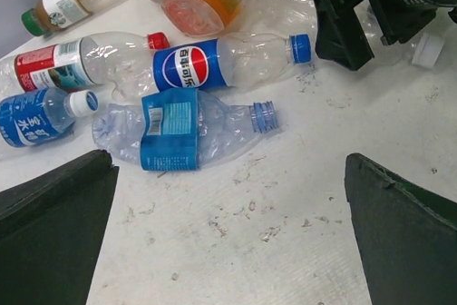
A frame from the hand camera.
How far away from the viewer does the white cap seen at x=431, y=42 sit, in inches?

15.6 in

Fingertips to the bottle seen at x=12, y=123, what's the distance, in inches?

16.4 in

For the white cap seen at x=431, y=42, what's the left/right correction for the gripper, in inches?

Right: 7.7 in

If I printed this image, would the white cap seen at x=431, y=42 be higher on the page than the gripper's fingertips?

Yes

